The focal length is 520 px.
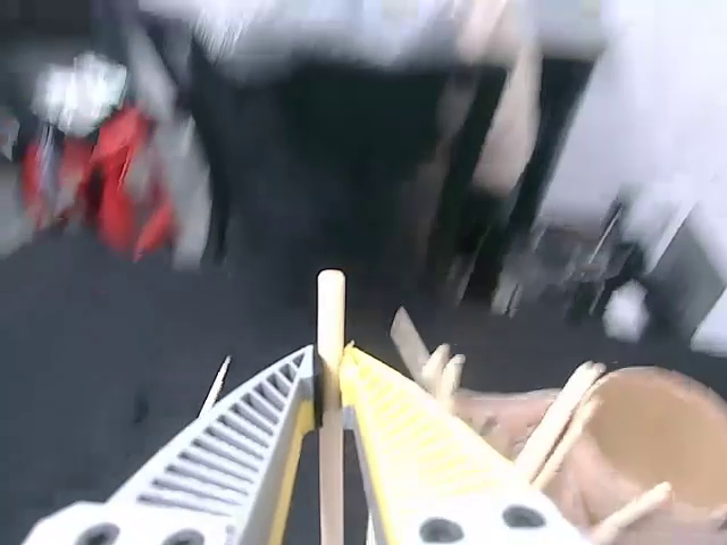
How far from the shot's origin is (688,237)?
1.384 m

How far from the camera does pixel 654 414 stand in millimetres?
281

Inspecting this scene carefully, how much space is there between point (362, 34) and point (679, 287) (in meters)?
1.294

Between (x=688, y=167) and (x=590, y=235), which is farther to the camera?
(x=590, y=235)

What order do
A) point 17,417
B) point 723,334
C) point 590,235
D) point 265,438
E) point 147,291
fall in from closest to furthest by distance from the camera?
point 265,438
point 17,417
point 147,291
point 723,334
point 590,235

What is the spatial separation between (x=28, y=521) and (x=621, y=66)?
174.6 centimetres

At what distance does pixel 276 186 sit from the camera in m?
0.662

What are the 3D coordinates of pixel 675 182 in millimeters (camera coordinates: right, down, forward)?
(931, -242, 1491)

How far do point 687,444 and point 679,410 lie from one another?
18mm

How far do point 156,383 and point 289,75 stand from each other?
0.335 m

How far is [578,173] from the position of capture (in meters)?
1.777

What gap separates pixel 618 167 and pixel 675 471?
5.402ft

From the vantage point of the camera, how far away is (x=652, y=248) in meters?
1.567

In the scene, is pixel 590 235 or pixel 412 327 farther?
pixel 590 235

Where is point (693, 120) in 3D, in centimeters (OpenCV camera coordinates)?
(94.1, -40.0, 142.3)

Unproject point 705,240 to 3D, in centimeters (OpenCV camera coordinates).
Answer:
(89.5, -6.6, 130.7)

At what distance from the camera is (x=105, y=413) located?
1.470 ft

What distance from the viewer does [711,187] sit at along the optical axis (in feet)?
4.304

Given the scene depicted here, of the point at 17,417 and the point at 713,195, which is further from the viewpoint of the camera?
the point at 713,195

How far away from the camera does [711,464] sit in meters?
0.259

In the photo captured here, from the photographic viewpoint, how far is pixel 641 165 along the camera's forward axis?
166.5cm

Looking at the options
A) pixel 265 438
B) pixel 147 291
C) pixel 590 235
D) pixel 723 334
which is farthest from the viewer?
pixel 590 235

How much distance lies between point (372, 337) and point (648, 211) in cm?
144.6
